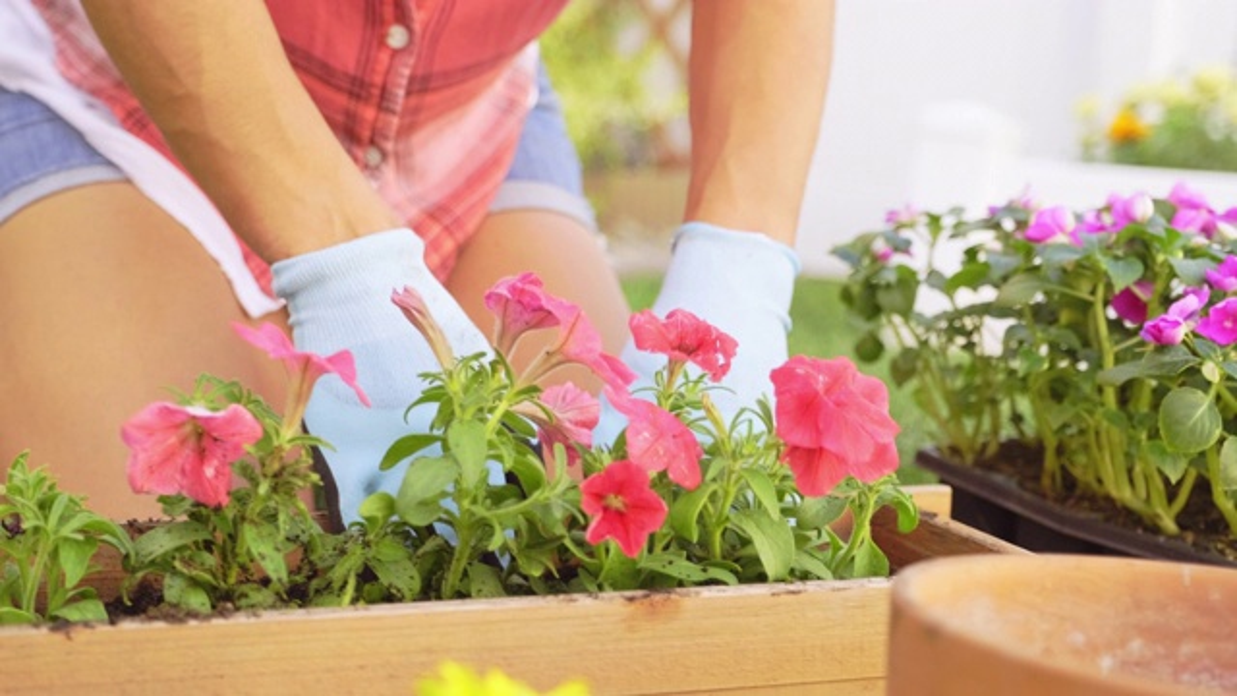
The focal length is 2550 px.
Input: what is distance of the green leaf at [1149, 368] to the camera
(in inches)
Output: Its depth is about 65.4 inches.
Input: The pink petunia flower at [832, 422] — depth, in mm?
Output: Close to 1273 millimetres.
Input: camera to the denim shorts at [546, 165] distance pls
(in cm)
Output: That's 197.5 centimetres.
